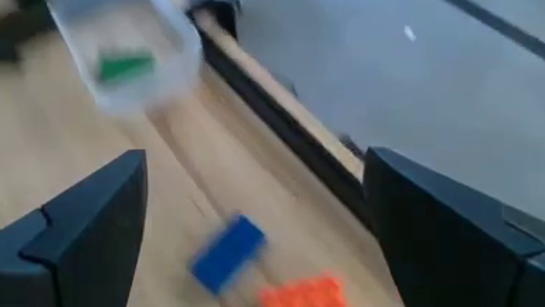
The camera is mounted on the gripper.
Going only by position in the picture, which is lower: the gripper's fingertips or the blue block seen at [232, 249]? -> In the picture, the blue block seen at [232, 249] appears lower than the gripper's fingertips.
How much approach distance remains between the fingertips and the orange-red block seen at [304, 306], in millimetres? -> About 172 mm, forward only.
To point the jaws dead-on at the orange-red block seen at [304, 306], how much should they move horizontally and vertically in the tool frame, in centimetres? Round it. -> You'd move 5 cm right and 22 cm down.
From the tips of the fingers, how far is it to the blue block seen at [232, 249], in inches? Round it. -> roughly 12 in
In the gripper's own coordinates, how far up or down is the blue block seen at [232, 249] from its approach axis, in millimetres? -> You'd move 205 mm down.
